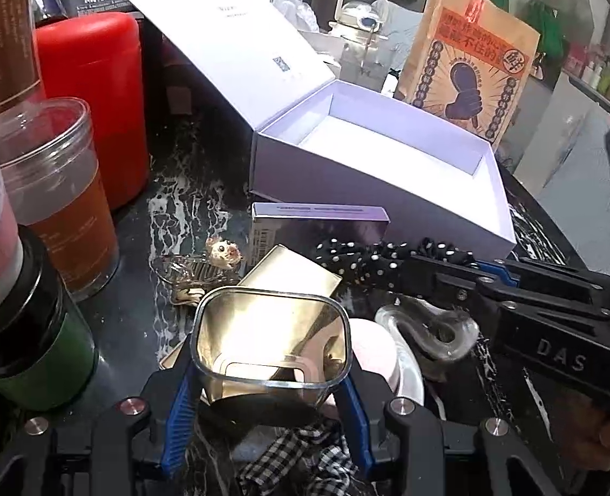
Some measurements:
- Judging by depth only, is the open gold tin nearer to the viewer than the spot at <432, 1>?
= Yes
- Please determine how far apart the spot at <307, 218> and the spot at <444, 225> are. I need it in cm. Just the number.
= 10.1
